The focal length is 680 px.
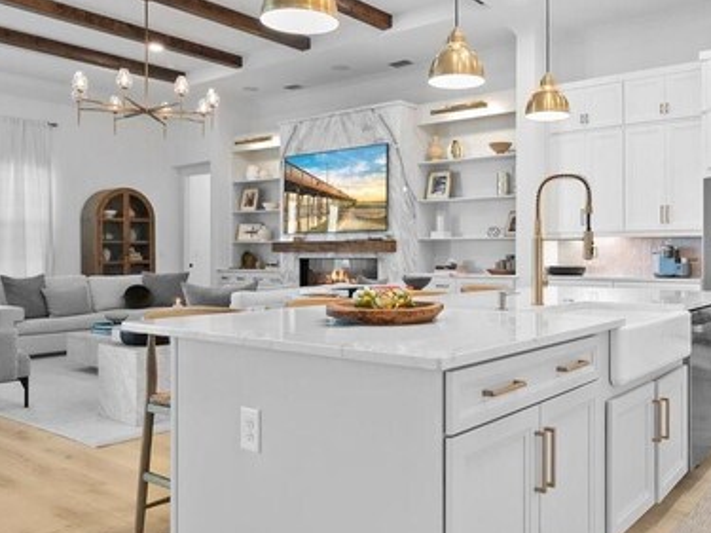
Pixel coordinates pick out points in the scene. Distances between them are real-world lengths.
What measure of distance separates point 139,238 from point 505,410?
9269 mm

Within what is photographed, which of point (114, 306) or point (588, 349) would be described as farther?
point (114, 306)

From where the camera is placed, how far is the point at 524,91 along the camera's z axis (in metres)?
6.50

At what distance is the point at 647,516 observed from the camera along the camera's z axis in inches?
109

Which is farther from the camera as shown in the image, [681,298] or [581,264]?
[581,264]

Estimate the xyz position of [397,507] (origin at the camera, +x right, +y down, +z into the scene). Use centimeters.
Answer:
(10, 57, 162)

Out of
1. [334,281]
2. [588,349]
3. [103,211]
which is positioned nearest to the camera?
[588,349]

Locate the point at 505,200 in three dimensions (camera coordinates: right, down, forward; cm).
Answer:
(165, -73, 731)

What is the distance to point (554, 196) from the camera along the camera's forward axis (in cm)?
660

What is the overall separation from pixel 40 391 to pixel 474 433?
4.95m

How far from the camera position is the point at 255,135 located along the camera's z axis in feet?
31.7

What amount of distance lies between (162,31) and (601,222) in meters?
4.92

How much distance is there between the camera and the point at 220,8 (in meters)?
6.59

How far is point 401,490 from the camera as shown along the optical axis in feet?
5.30

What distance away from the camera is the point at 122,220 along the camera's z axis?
32.6 feet

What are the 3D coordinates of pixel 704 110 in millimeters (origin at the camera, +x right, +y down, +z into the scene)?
(2929, -1306, 5464)

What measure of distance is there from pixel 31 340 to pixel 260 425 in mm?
6219

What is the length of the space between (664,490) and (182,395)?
197cm

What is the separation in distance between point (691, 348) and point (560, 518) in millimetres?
1354

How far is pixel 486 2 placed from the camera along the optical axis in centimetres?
606

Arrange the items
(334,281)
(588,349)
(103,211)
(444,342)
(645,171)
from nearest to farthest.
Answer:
1. (444,342)
2. (588,349)
3. (645,171)
4. (334,281)
5. (103,211)

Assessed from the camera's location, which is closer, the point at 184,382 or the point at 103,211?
the point at 184,382

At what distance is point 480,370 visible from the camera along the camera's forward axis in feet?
5.39
